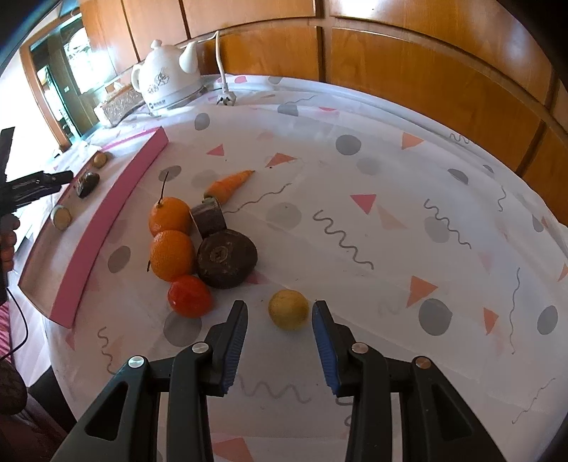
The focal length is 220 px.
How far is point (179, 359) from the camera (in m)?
0.068
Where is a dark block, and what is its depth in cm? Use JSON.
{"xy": [209, 218], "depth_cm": 15.9}
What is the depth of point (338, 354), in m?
0.074
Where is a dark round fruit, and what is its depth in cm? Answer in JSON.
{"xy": [227, 257], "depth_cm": 14.6}
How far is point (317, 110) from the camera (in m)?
0.234
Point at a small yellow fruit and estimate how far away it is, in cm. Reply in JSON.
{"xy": [288, 309], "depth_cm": 12.6}
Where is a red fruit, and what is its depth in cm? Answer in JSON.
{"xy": [190, 295], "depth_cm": 13.2}
